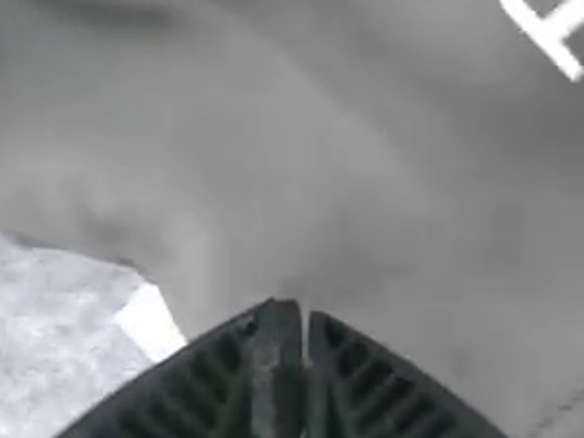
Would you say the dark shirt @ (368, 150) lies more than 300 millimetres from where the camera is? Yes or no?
no
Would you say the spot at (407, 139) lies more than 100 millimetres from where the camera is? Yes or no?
yes
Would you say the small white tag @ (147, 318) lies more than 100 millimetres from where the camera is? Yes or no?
yes
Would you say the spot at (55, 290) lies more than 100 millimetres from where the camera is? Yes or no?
yes
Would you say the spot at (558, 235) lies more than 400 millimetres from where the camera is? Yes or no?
no
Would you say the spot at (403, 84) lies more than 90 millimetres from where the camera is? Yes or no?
yes
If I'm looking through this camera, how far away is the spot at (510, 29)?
164 millimetres
